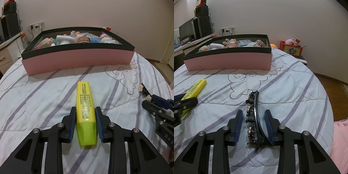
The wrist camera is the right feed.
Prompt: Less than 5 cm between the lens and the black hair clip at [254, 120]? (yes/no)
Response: no

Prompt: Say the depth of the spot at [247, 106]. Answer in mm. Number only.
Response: 126

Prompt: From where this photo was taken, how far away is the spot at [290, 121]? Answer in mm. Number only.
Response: 110

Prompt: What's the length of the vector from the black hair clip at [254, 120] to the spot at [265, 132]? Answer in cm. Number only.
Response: 2.2

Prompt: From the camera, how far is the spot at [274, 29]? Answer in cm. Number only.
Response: 104.4

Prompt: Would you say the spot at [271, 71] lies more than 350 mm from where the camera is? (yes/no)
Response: no

